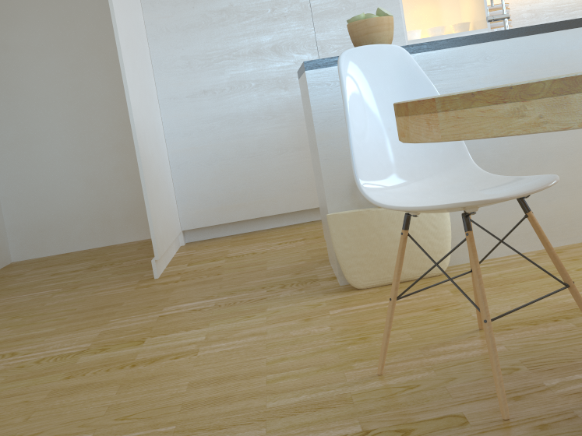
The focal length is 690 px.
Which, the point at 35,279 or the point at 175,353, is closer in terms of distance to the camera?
the point at 175,353

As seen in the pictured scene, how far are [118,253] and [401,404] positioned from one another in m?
3.46

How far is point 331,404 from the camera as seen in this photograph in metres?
1.78

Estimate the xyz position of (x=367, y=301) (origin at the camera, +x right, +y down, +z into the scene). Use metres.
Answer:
(0.29, 0.31, 2.63)

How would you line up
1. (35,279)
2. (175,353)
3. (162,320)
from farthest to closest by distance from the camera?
(35,279)
(162,320)
(175,353)

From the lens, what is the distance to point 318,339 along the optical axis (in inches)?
90.7

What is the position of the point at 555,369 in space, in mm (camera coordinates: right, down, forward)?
(664, 380, 1744)

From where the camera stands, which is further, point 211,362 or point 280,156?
point 280,156

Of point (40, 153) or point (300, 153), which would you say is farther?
point (40, 153)

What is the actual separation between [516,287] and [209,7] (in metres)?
2.93

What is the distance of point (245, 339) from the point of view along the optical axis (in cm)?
243

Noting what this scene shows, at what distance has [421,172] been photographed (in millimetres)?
1937

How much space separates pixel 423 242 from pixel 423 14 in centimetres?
290

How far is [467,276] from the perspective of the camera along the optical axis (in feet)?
8.96

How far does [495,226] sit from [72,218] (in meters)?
3.43

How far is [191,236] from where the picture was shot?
15.7 ft

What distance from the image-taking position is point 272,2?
4.49 meters

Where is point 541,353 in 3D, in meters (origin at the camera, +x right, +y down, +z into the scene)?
(0.67, 0.36, 1.86)

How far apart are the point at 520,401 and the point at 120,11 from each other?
299 cm

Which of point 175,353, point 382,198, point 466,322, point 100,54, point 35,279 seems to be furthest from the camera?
point 100,54

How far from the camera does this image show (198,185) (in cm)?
464

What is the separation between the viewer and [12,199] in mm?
5219

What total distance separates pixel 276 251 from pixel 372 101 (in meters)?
2.09
